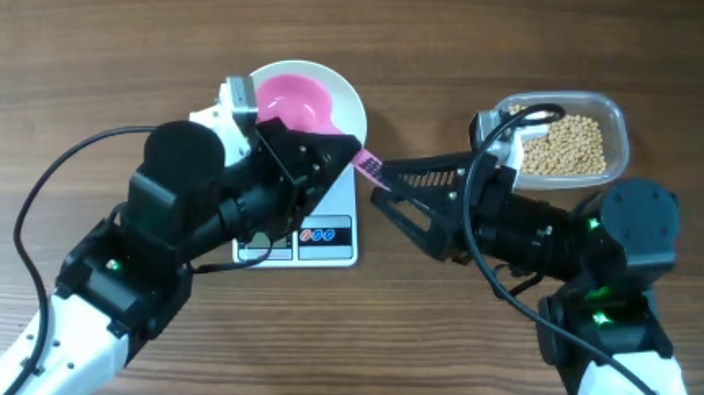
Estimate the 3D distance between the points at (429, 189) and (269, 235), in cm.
15.5
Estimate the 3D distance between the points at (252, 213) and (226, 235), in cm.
3.0
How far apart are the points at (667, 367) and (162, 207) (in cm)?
38.3
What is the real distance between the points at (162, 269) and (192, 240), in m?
0.032
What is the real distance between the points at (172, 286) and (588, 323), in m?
0.322
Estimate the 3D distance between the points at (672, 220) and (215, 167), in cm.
32.7
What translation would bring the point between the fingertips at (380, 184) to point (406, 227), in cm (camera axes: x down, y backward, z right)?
3.7, -2.6, 2.8
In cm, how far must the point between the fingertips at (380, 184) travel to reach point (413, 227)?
5.6
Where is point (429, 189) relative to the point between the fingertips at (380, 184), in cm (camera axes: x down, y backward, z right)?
0.2, -3.4, 5.0
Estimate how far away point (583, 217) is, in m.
0.562
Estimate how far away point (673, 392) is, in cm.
53.1
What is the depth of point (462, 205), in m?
0.583
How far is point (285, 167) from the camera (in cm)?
57.5
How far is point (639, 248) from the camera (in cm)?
52.5
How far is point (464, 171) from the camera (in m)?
0.597
